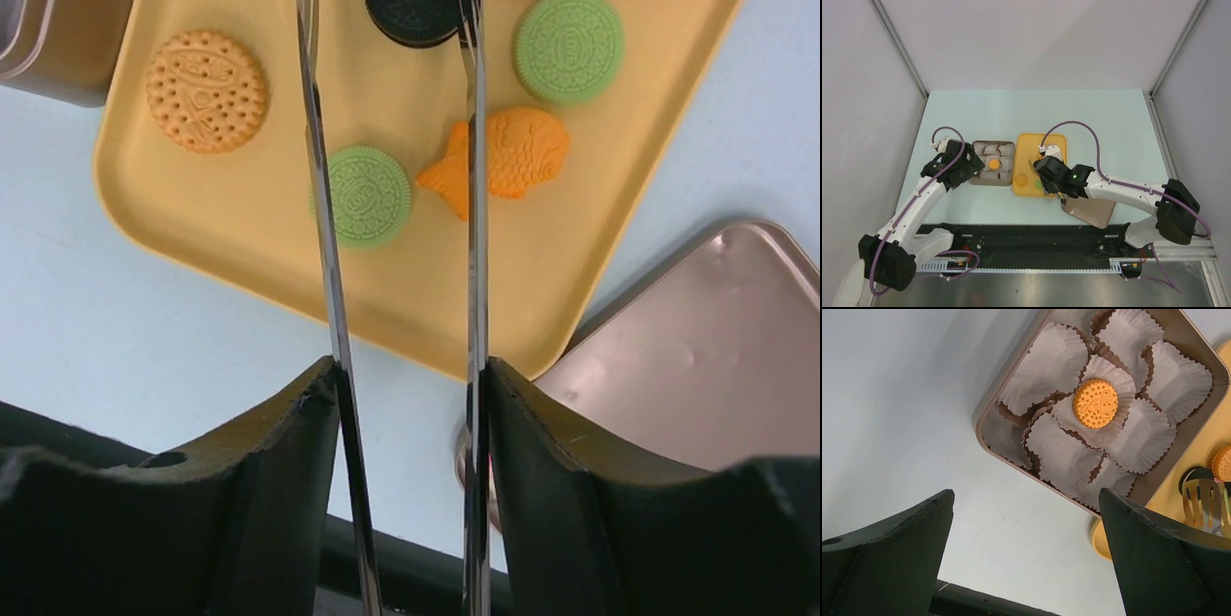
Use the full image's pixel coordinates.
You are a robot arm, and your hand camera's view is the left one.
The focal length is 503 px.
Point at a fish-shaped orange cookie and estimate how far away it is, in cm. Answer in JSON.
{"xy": [506, 154], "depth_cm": 20.2}
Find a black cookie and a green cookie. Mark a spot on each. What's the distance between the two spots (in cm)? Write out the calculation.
Black cookie: at (416, 19), depth ≈ 19.8 cm
Green cookie: at (568, 49), depth ≈ 20.1 cm
Gap in the image plane ≈ 6.2 cm
Depth gap = 20.1 - 19.8 = 0.3 cm
Total distance = √(gap in the image plane² + depth gap²) = √(6.2² + 0.3²) = 6.2 cm
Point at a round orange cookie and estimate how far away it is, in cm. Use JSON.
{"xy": [205, 90], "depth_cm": 20.4}
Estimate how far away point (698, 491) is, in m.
0.042
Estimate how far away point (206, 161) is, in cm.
22.0
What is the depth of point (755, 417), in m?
0.242
